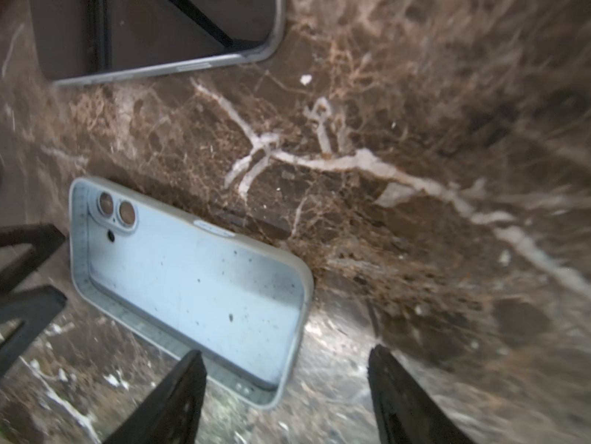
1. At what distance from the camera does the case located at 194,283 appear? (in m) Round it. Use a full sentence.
Measured from the camera, the case located at 194,283 is 0.13 metres away.
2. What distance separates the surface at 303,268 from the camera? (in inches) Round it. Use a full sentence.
The camera sees the surface at 303,268 at a depth of 4 inches.
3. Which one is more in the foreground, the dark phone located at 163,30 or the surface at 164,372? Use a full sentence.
Between the surface at 164,372 and the dark phone located at 163,30, the nearer to the camera turns out to be the dark phone located at 163,30.
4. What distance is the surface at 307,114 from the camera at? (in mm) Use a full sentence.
From where the picture was taken, the surface at 307,114 is about 102 millimetres away.
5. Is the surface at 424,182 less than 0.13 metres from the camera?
Yes.
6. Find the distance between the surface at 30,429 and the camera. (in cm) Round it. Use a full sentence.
From the viewpoint of this photo, the surface at 30,429 is 23 centimetres away.
